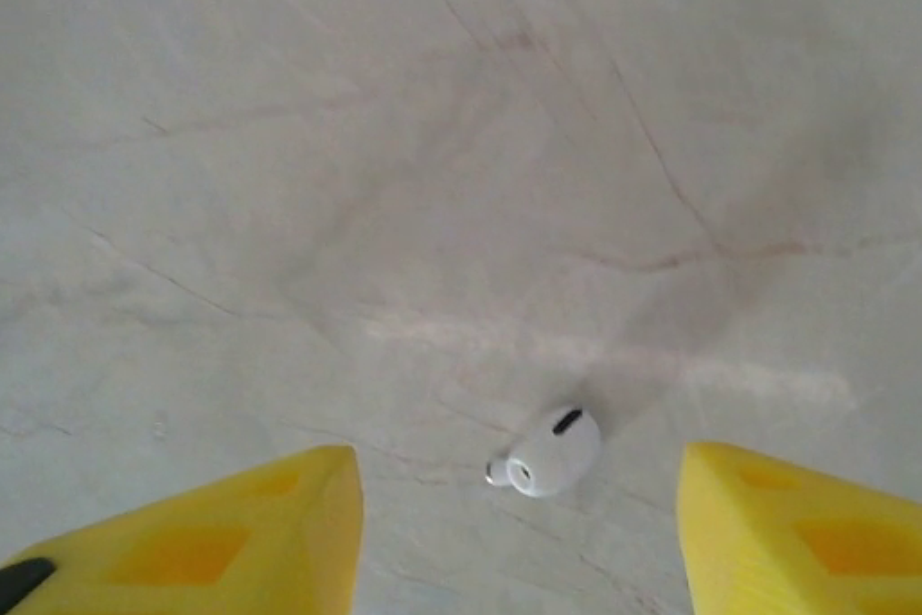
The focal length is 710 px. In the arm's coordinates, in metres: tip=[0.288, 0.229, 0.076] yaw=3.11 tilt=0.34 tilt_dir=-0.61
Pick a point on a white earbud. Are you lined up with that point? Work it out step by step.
White earbud: at (543, 464)
Going straight down, the gripper lands at: (601, 298)
Gap right in the image: about -0.010 m
Gap up in the image: about -0.036 m
Image right, in the arm's axes = (cos(yaw), sin(yaw)) = (cos(3.11), sin(3.11)) = (-1.000, 0.032)
Image up, in the arm's axes = (-sin(yaw), cos(yaw)) = (-0.032, -1.000)
Move = gap right * image right + gap up * image up = -0.010 * (-1.000, 0.032) + (-0.036) * (-0.032, -1.000) = (0.011, 0.036) m
Goal = tip + move = (0.288, 0.229) + (0.011, 0.036) = (0.299, 0.265) m
Length of the move = sqrt(0.011^2 + 0.036^2) = 0.038 m
Lined up (within 0.02 m)? 0.038 >= 0.02, so no
